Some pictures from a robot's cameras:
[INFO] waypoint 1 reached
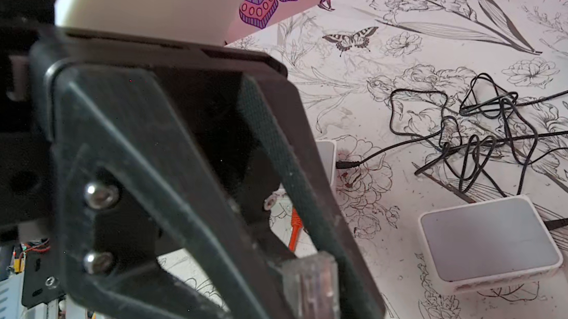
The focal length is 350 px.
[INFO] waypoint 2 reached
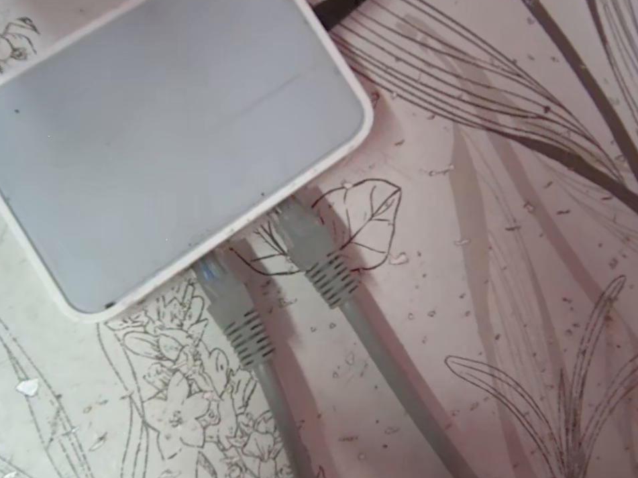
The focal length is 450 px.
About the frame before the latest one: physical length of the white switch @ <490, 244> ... 0.11 m.
